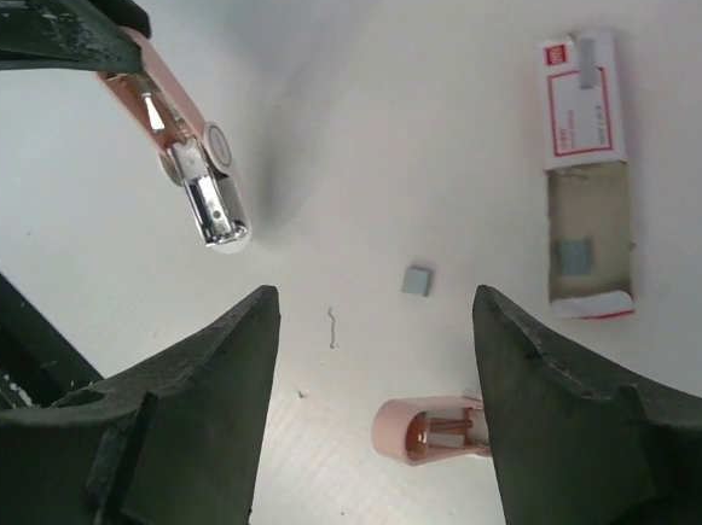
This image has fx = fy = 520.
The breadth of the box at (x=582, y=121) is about thirty-six millimetres.
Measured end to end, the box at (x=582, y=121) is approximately one hundred thirty-nine millimetres.
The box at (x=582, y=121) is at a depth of two hundred forty-five millimetres.
